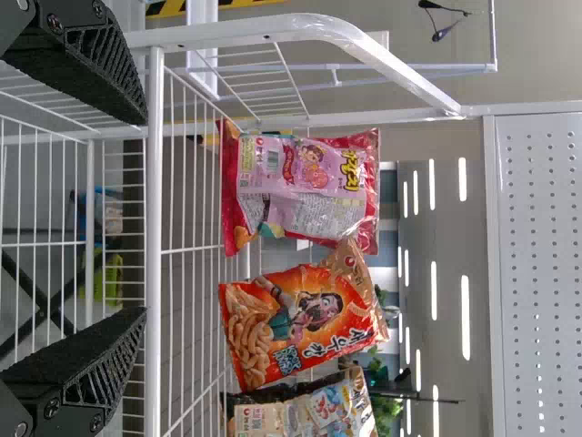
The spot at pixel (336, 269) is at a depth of 45.6 centimetres.
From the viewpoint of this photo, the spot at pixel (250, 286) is 47.5 centimetres away.
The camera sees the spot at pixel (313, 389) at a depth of 47.5 centimetres.
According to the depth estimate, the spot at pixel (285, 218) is 46.4 centimetres from the camera.
